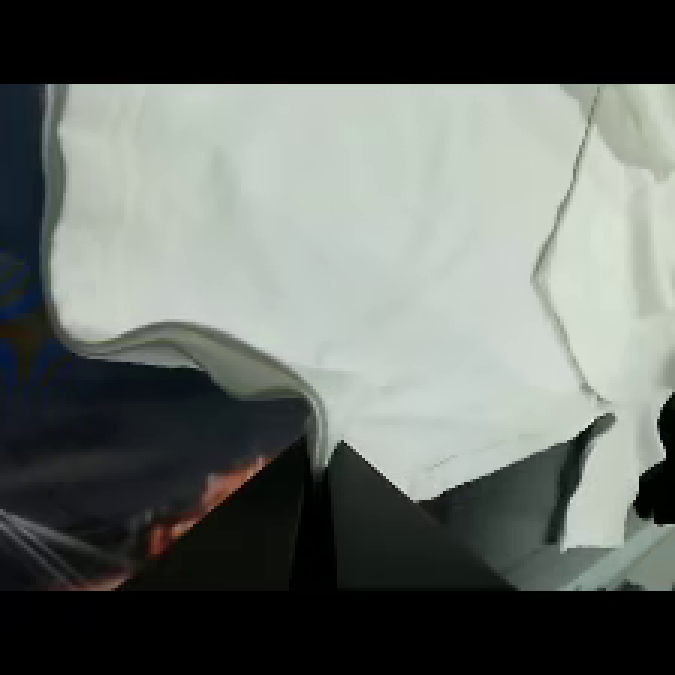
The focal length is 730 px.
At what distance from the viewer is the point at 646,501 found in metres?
0.752

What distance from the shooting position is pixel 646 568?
2.730ft

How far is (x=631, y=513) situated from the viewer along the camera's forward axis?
727mm

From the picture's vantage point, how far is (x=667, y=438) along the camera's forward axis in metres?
0.719

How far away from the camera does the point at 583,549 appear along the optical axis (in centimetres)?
62.7

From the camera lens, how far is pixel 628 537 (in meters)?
0.726
